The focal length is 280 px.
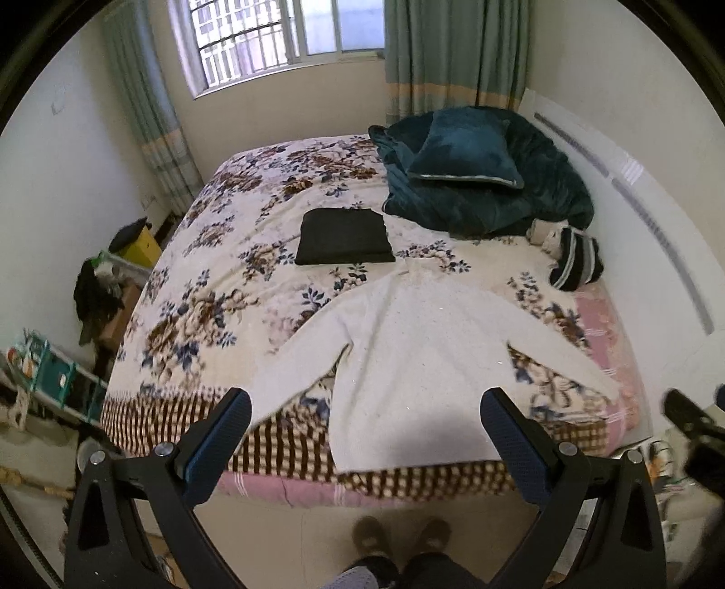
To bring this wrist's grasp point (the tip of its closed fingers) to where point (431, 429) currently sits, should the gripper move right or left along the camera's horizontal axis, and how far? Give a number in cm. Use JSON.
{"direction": "right", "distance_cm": 15.0}

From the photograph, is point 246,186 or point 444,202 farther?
point 246,186

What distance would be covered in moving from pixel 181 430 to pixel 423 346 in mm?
683

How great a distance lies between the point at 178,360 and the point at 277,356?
0.335 meters

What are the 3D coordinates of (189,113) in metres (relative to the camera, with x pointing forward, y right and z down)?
(1.314, -1.244, -1.393)

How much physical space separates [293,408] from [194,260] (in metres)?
0.734

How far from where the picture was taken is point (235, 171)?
1.318 metres

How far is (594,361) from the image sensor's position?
609 mm

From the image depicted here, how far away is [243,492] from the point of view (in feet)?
1.662

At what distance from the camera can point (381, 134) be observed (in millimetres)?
1166

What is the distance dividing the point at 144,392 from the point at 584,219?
65.85 inches

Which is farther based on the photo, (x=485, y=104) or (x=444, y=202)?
(x=485, y=104)

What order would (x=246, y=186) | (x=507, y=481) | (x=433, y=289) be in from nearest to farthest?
(x=507, y=481) → (x=433, y=289) → (x=246, y=186)

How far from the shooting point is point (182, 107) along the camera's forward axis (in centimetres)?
125.6

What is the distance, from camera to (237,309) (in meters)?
0.778

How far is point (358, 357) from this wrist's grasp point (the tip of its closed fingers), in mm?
544

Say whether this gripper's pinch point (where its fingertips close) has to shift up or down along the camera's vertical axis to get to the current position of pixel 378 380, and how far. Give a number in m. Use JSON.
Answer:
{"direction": "down", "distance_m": 0.134}

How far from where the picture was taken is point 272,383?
642mm

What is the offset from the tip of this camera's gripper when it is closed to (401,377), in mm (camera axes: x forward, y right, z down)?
(506, 89, 127)

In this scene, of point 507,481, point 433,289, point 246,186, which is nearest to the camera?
point 507,481

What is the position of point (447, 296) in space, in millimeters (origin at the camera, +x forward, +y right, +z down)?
(755, 235, -33)

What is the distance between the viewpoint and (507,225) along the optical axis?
0.834 metres

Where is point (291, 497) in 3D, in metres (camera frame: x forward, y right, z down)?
(0.509, -0.164, 0.428)

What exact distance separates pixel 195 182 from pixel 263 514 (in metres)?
2.208

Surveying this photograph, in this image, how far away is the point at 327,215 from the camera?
925mm

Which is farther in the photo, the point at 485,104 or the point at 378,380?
the point at 485,104

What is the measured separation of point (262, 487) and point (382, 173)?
1.203 meters
